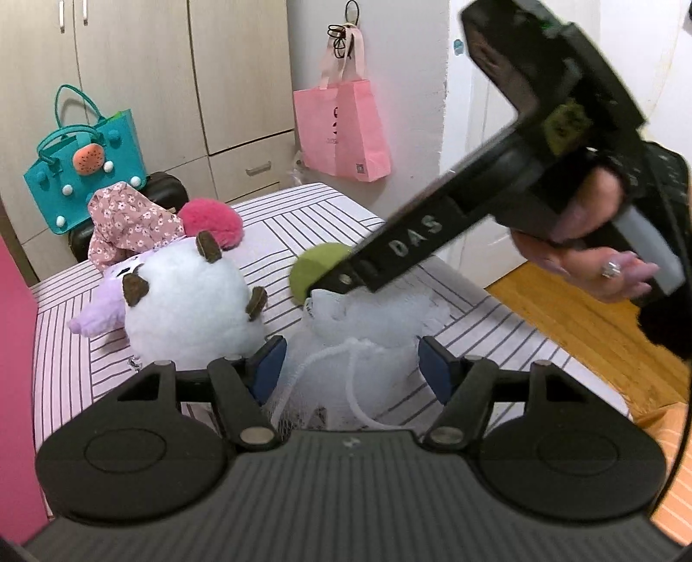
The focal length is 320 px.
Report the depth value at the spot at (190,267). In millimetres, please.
132
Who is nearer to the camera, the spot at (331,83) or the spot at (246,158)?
spot at (331,83)
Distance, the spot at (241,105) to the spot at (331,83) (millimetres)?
319
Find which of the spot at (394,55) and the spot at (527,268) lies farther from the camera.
spot at (527,268)
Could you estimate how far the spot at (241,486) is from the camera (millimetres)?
41
